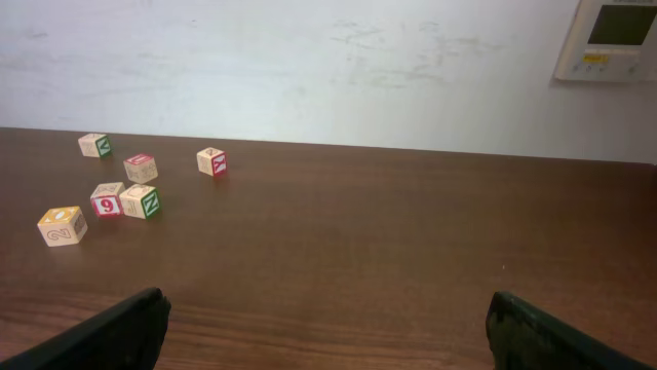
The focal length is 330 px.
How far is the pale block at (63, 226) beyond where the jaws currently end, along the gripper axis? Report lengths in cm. About 22.7 cm, forward only.
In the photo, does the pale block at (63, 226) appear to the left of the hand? Yes.
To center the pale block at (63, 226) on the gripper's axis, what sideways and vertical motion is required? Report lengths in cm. You'd move 28.1 cm left and 11.6 cm down.
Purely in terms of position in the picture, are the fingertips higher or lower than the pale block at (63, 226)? In the picture, the fingertips appear lower than the pale block at (63, 226).
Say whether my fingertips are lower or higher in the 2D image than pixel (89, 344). The fingertips are higher in the 2D image.
